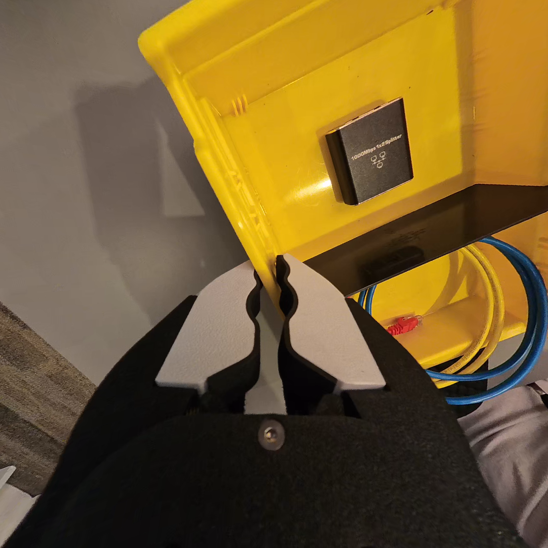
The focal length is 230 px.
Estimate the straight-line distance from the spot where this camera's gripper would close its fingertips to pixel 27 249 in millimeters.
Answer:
211

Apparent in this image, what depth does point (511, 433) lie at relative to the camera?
14.72 inches

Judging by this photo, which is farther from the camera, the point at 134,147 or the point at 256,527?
the point at 134,147

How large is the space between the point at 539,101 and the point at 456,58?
0.202 ft

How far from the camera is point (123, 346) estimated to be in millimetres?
246

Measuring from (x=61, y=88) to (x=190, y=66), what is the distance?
13.0 cm

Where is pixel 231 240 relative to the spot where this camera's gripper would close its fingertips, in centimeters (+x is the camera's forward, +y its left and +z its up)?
(6.5, 3.7, 2.2)

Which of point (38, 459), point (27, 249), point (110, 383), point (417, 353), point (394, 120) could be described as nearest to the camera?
point (110, 383)

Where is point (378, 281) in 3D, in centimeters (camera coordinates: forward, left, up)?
(15.3, -7.0, -0.5)

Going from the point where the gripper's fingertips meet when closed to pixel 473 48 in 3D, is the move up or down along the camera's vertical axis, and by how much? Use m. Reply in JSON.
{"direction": "up", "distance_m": 0.151}

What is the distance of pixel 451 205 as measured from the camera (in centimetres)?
19.0

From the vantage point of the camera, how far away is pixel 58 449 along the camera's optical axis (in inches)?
55.96

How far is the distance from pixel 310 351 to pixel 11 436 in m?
2.197

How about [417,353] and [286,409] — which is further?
[286,409]

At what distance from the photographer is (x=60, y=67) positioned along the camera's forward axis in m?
0.148

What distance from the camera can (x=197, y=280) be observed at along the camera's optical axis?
22.3 cm

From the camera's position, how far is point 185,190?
0.614 ft

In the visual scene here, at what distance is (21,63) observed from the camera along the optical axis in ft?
0.476

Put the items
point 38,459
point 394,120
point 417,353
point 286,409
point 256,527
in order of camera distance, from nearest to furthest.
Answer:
point 256,527
point 394,120
point 417,353
point 286,409
point 38,459

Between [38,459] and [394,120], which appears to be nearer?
[394,120]

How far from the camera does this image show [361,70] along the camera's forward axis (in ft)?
0.531

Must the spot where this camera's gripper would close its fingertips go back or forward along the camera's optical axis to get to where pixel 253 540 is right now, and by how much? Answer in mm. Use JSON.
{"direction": "back", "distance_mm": 107}

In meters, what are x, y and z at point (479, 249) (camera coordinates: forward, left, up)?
(0.230, -0.206, 0.025)

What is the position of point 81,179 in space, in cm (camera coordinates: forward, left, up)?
(17.6, 14.7, 7.2)

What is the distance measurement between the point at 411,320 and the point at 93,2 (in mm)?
355

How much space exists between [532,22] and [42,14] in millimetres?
287

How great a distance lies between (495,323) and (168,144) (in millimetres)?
326
